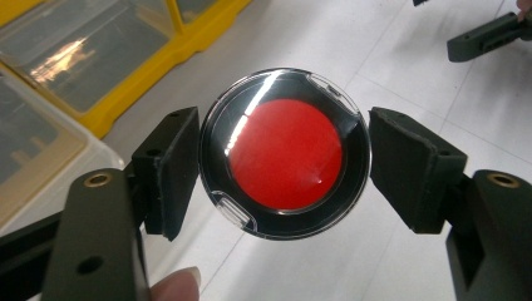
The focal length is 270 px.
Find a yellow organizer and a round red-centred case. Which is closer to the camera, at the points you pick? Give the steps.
Yellow organizer: pixel (90, 49), depth ≈ 25.6 cm
Round red-centred case: pixel (285, 152), depth ≈ 9.0 cm
Comparison: 9.0 < 25.6
Answer: round red-centred case
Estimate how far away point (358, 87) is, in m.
0.265
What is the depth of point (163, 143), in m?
0.080
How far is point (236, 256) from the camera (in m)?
0.195
